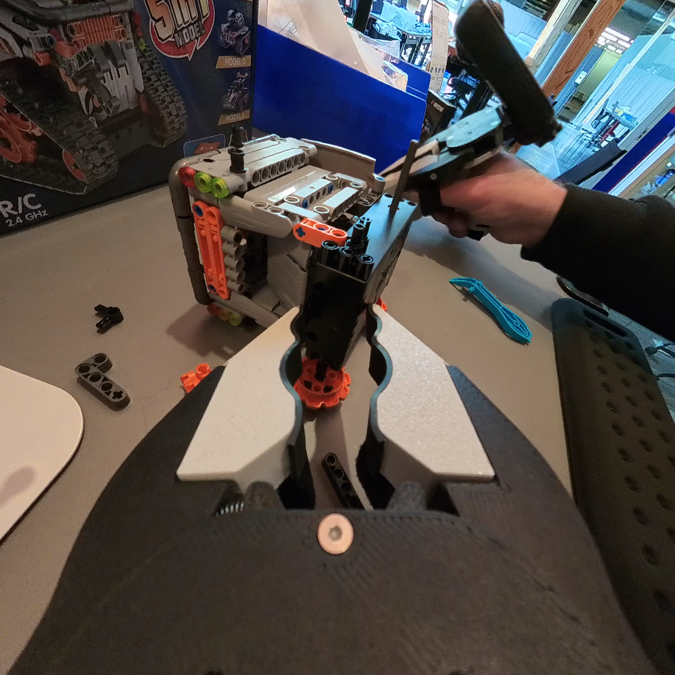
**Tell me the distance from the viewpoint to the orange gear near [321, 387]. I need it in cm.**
Approximately 16cm.

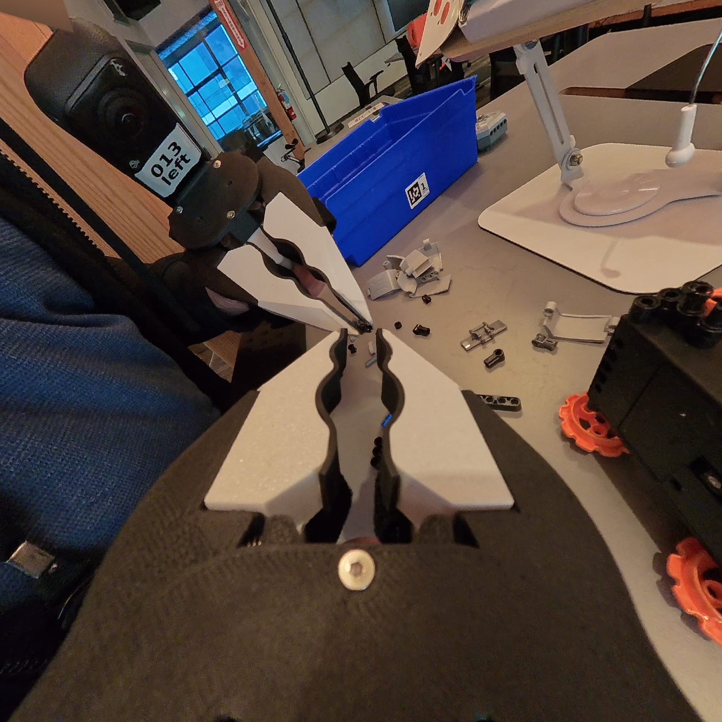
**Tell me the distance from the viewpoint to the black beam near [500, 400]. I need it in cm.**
Approximately 22cm.

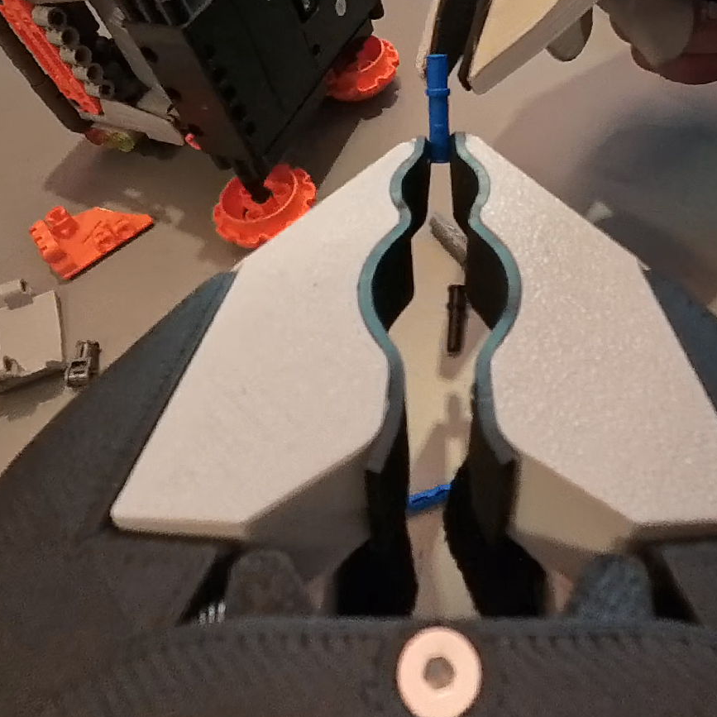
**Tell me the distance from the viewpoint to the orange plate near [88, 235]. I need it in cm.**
Approximately 28cm.

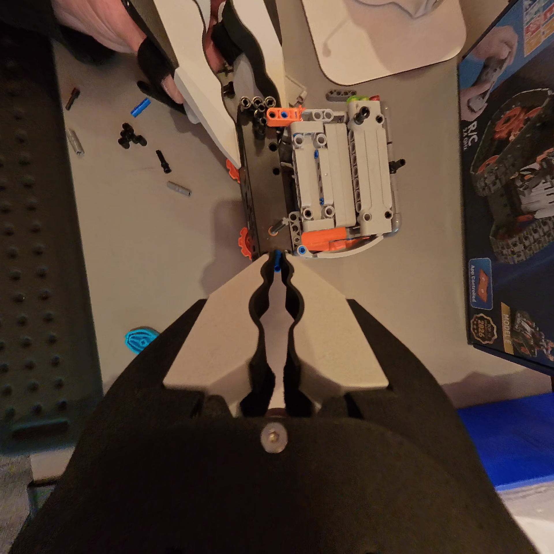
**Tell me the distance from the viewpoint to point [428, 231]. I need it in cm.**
Approximately 26cm.

